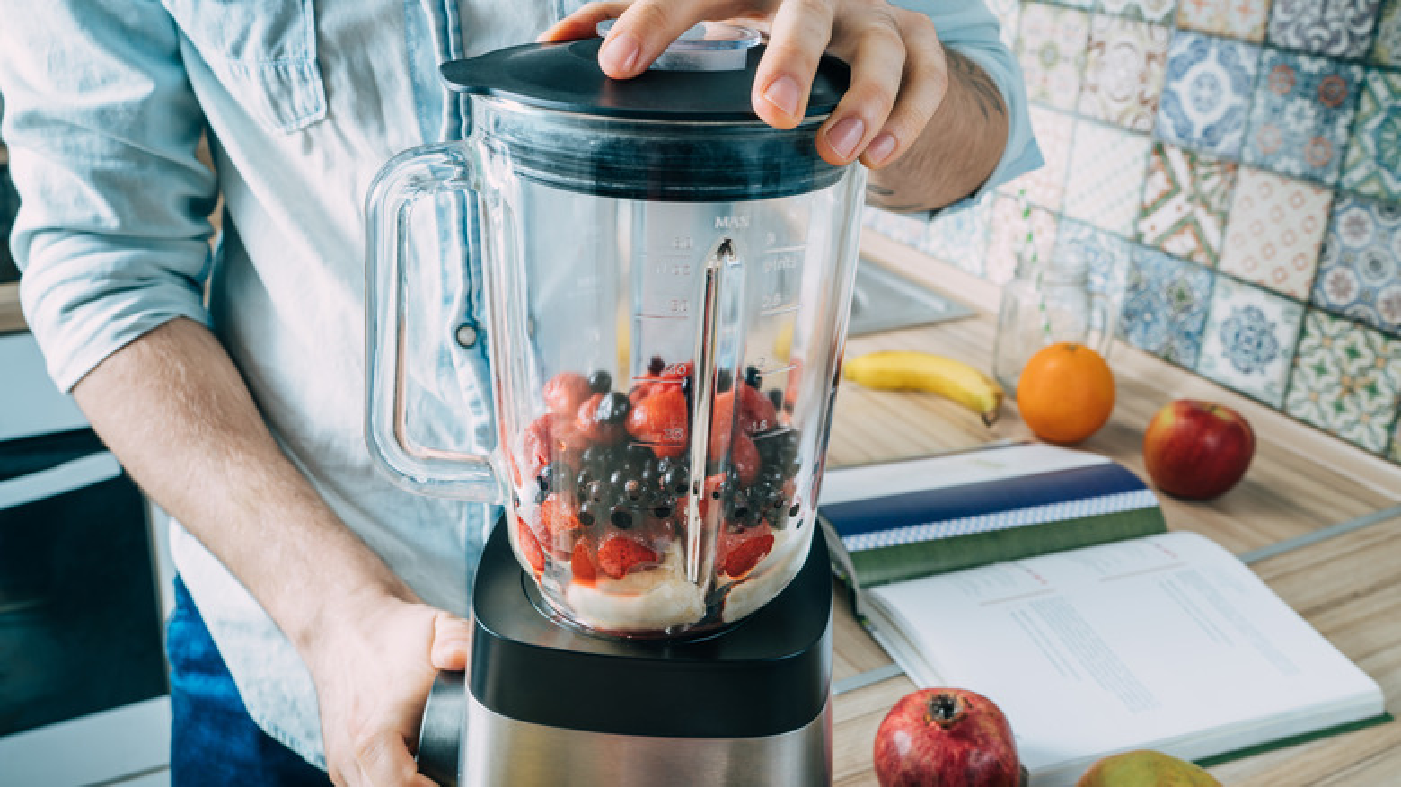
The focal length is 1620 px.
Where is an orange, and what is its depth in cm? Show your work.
Position in the image: (1066, 392)
Opposite edges: (1051, 441), (1080, 345)
Size in the image = sqrt((1080 - 1051)^2 + (441 - 345)^2) = 100 px
Real size: about 7.1 cm
Depth = focal length * real size / size in the image = 1620 * 7.1 / 100 = 115.0 cm
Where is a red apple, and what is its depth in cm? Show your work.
Position in the image: (1197, 448)
Opposite edges: (1143, 451), (1254, 446)
Size in the image = sqrt((1254 - 1143)^2 + (451 - 446)^2) = 111 px
Real size: about 7.5 cm
Depth = focal length * real size / size in the image = 1620 * 7.5 / 111 = 109.5 cm
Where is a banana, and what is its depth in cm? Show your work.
Position in the image: (929, 378)
Opposite edges: (846, 362), (1003, 396)
Size in the image = sqrt((1003 - 846)^2 + (396 - 362)^2) = 161 px
Real size: about 12.6 cm
Depth = focal length * real size / size in the image = 1620 * 12.6 / 161 = 126.8 cm
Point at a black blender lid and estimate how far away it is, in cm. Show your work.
Position in the image: (625, 97)
Opposite edges: (442, 72), (841, 94)
Size in the image = sqrt((841 - 442)^2 + (94 - 72)^2) = 400 px
Real size: about 14.7 cm
Depth = focal length * real size / size in the image = 1620 * 14.7 / 400 = 59.5 cm
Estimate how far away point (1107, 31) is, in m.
1.330
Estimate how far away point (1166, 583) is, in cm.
97.5
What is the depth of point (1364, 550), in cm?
104.9
